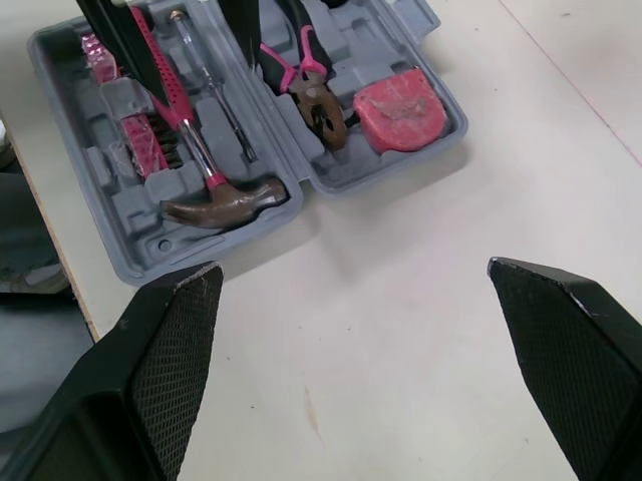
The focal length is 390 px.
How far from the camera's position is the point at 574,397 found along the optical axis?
0.229 ft

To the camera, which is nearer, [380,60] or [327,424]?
[327,424]

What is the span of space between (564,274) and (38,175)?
30.1 centimetres

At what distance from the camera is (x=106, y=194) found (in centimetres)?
24.4

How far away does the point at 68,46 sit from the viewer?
0.275 metres

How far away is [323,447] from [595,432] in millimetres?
185

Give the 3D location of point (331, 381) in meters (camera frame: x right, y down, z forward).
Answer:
(0.005, 0.084, 0.233)

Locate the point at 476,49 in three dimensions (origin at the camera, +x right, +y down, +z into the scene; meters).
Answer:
(0.125, -0.156, 0.313)

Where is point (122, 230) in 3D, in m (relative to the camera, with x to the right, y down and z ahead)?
(-0.124, -0.007, 0.240)

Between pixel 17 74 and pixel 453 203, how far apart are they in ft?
1.061

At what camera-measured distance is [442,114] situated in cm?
27.0

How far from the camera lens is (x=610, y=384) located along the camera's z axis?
6.1 cm

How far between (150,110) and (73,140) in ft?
0.170

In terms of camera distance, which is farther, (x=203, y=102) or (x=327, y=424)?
(x=203, y=102)

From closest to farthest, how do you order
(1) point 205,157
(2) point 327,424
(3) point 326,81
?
(2) point 327,424
(1) point 205,157
(3) point 326,81

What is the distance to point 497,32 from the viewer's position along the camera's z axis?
32.0 centimetres

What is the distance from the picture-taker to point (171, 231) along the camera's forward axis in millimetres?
245

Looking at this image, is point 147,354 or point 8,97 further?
point 8,97

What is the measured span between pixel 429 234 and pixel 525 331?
0.591 ft

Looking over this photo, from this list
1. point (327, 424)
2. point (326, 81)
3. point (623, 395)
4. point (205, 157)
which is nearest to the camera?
point (623, 395)

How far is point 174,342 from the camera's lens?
7.1 cm

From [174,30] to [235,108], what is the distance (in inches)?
3.33

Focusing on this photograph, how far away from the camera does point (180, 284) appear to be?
0.079 metres
